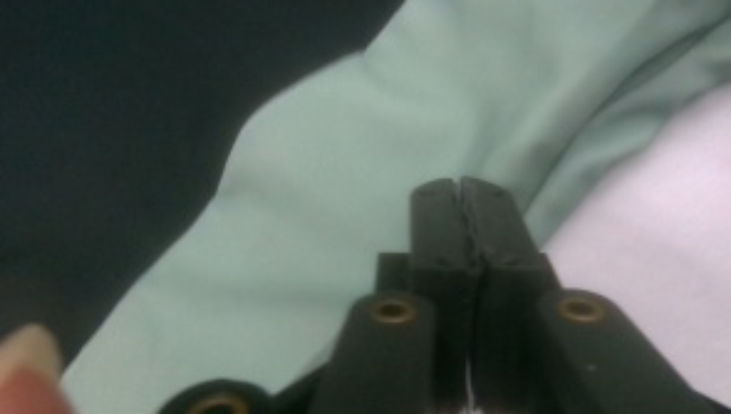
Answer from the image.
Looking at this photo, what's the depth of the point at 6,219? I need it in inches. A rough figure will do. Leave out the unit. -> 7
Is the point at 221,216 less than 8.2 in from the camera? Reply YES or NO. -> YES
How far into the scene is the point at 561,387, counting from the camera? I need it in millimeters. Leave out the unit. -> 61
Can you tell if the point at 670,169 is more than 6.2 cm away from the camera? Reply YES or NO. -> YES
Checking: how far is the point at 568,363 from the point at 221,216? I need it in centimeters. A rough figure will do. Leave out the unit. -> 10
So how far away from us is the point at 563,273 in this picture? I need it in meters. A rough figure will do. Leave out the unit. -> 0.12
